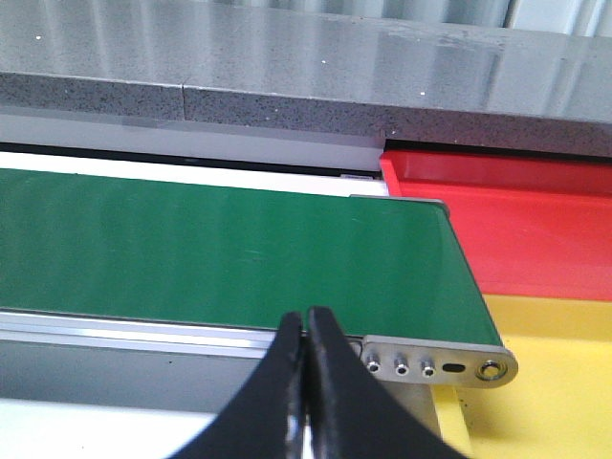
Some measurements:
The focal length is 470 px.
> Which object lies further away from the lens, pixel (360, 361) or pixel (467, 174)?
pixel (467, 174)
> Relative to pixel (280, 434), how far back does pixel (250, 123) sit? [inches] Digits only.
17.5
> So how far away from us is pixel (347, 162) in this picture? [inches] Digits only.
21.6
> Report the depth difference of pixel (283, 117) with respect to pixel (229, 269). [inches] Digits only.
8.8
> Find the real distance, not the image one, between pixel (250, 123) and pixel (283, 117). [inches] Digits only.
1.5
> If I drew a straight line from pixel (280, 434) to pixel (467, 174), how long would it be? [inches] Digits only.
20.3
